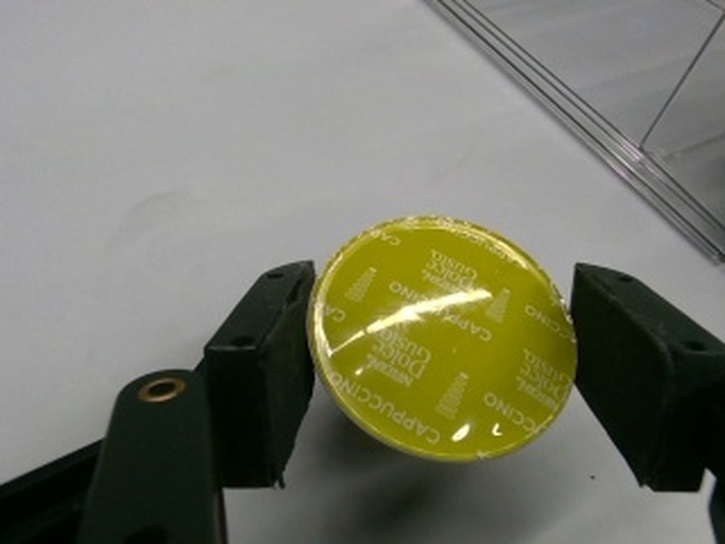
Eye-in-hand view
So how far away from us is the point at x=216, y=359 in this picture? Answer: about 0.073m
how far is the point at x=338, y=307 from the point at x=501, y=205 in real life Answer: about 0.182m
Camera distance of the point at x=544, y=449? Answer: about 0.178m
